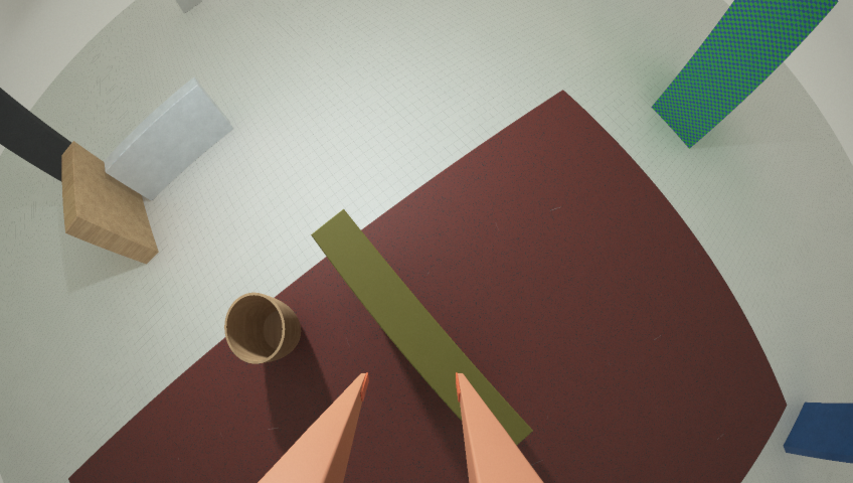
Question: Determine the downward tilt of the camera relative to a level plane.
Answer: around 74°

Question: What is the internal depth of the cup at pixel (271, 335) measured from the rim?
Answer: around 7 centimetres

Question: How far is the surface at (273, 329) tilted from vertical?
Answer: around 90°

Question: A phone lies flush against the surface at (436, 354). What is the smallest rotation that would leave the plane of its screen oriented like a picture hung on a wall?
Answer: around 90°

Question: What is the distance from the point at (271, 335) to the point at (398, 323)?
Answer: around 24 centimetres

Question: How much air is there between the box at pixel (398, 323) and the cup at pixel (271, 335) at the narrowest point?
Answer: around 8 centimetres

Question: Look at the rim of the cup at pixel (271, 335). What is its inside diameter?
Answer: around 7 centimetres

